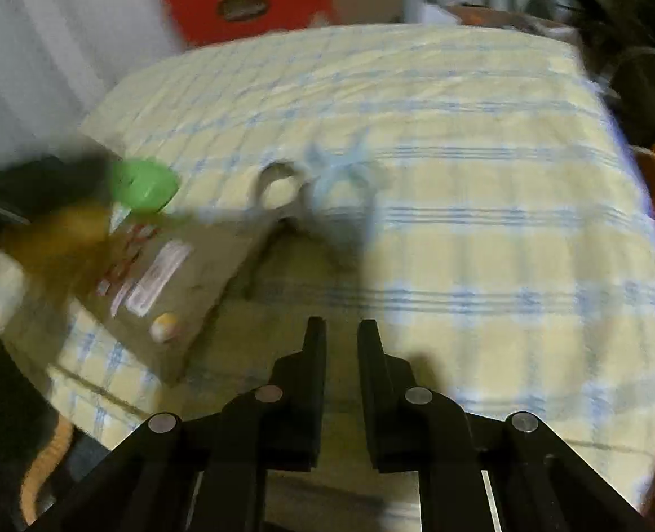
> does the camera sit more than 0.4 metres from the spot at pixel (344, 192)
No
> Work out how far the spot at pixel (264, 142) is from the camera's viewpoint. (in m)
0.226
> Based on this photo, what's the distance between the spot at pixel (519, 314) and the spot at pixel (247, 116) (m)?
0.232
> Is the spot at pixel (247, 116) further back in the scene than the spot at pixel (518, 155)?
Yes
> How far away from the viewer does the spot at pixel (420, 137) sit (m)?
0.195
